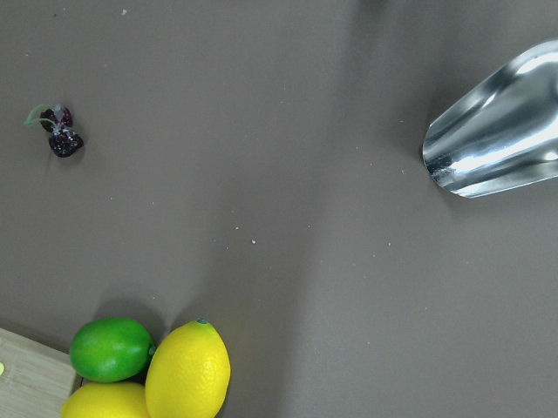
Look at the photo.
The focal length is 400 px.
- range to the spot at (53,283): 38.8 cm
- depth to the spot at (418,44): 34.3 cm
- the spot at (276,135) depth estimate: 35.9 cm
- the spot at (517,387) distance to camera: 33.4 cm
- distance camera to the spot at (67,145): 36.8 cm
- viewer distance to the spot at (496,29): 33.5 cm
